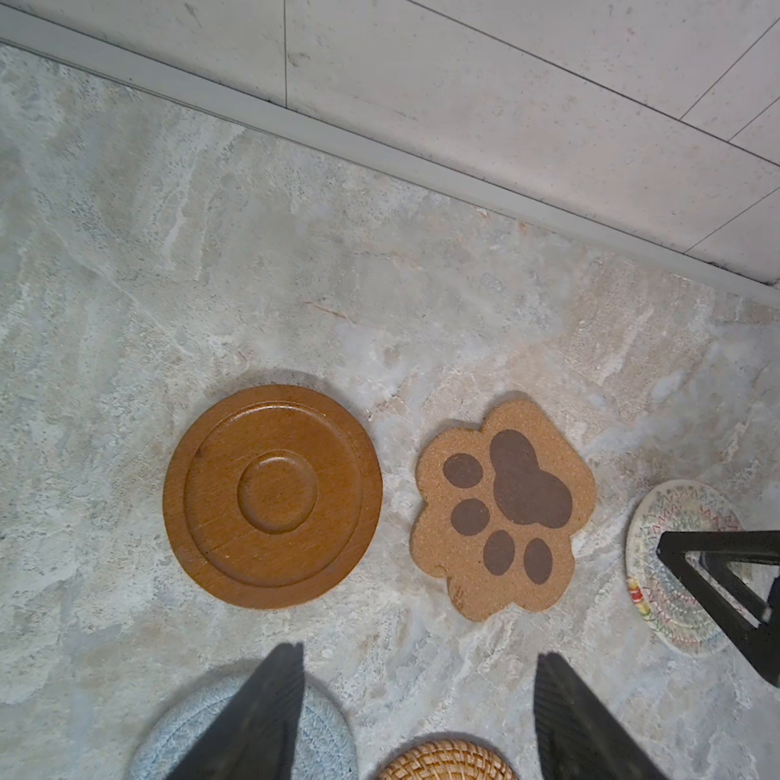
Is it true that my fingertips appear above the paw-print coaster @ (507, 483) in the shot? no
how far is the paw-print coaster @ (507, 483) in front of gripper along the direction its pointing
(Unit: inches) 6.4
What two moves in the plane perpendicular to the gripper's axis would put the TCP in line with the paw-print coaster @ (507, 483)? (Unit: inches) right 2.2, then down 2.7
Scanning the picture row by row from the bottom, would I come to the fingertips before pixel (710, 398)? yes
